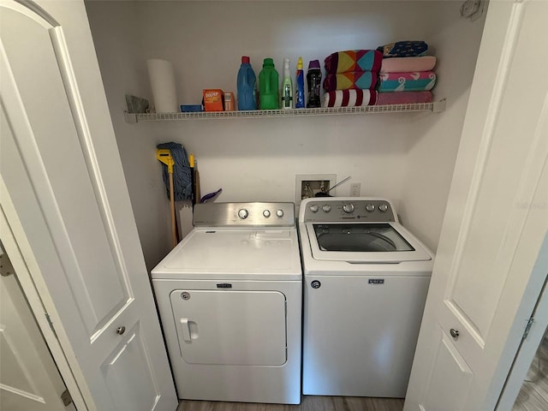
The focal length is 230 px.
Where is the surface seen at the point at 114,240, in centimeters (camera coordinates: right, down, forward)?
(-69, 15, 99)

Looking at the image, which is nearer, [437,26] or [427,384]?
[427,384]

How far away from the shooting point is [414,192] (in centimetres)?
179

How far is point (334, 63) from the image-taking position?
5.05 ft

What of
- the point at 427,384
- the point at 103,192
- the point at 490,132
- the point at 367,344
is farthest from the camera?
the point at 367,344

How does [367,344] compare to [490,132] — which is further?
[367,344]

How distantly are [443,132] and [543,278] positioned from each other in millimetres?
1129

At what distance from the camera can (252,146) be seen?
1980mm

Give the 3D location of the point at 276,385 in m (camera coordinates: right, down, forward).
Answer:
(0.02, 1.20, 1.53)

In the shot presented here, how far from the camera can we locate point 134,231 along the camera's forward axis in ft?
3.68

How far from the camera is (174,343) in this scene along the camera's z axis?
1455 mm

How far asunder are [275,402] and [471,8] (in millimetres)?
2613

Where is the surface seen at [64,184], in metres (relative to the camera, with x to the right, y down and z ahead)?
(-0.70, -0.07, 0.77)

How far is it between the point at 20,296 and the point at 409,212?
2.27 metres

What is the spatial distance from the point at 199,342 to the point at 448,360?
4.28ft

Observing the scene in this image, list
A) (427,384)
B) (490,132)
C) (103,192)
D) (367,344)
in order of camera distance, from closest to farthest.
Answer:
(490,132), (103,192), (427,384), (367,344)

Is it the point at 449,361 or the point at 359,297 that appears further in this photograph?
the point at 359,297

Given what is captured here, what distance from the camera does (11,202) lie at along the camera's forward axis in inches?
24.6

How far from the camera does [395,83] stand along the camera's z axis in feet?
4.97

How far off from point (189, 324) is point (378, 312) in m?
1.12

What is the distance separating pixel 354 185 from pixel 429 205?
0.59 metres

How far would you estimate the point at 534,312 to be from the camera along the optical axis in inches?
26.5

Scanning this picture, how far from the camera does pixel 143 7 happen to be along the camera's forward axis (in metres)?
1.68
